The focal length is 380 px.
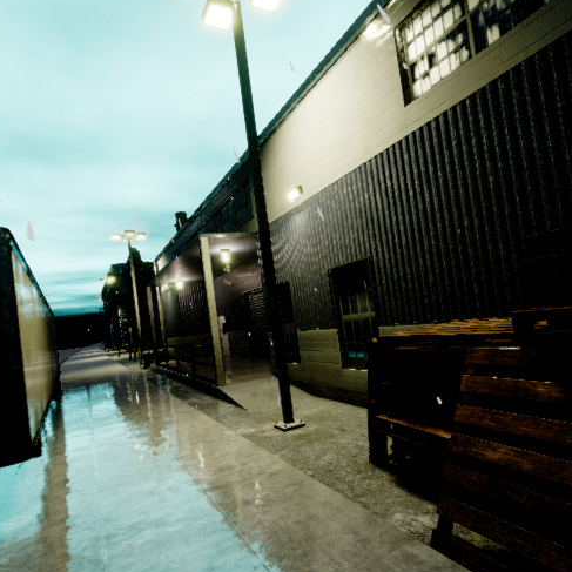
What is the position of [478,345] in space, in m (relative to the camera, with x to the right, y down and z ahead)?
(2.32, 0.73, 4.60)

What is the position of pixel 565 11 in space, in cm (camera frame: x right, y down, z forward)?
(342, -336, 494)

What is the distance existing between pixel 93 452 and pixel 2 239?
4517 mm

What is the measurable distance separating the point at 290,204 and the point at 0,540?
9.32 m

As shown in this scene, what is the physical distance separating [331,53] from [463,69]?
11.7 feet

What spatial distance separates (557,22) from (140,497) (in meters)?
8.09

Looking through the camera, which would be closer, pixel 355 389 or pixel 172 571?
pixel 172 571

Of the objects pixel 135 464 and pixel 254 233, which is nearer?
pixel 135 464

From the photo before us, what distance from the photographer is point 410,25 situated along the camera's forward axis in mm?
7148

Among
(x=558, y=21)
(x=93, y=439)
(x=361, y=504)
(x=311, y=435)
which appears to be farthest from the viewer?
(x=93, y=439)

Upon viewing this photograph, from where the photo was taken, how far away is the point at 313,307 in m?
10.3

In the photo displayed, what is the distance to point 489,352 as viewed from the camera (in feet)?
12.3

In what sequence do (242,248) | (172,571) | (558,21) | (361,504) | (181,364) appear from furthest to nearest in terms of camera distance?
(181,364)
(242,248)
(558,21)
(361,504)
(172,571)

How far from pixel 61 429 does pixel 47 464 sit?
10.0ft

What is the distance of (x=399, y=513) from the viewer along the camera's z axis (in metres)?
4.14

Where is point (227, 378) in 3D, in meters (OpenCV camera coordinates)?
(-2.15, 3.39, 13.43)

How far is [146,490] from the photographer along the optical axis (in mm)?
4969

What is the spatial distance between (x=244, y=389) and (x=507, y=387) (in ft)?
29.5

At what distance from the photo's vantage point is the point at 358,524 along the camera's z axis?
11.9 ft

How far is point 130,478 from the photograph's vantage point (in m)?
5.45

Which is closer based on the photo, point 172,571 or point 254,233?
point 172,571

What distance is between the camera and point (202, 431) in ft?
24.7

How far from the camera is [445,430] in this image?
429 cm
